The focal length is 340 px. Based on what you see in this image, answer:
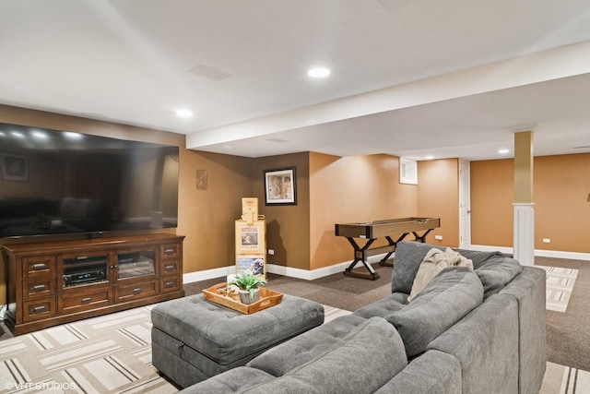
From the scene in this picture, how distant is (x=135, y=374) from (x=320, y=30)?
8.95ft

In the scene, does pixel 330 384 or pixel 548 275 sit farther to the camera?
pixel 548 275

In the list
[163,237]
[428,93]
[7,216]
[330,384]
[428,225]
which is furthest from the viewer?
[428,225]

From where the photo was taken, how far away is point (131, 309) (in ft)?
12.9

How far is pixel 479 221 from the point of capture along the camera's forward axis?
26.7ft

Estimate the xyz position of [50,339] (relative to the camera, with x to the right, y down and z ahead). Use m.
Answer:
(-2.27, 1.32, 3.12)

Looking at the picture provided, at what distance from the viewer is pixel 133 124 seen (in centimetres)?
452

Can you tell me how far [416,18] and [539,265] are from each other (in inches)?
251

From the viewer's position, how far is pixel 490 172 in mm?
8039

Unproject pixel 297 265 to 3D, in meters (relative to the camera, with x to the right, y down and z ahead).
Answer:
(0.04, 1.13, 5.56)

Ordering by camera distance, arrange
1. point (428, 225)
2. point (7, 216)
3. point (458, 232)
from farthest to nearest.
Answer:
1. point (458, 232)
2. point (428, 225)
3. point (7, 216)

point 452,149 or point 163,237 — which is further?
point 452,149

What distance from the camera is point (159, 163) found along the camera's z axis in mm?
4703

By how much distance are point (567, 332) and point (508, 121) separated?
2.14 m

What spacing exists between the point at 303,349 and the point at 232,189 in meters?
4.40

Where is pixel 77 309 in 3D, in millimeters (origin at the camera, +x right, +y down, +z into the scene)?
(-2298, 1190, 3557)

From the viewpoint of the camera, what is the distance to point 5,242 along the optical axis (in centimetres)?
360

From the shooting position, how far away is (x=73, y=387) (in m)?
2.33

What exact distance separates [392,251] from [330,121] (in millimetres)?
4113

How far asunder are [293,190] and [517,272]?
3729 mm

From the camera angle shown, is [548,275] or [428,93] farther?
[548,275]

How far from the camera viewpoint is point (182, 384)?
224cm

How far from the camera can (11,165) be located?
3490 millimetres
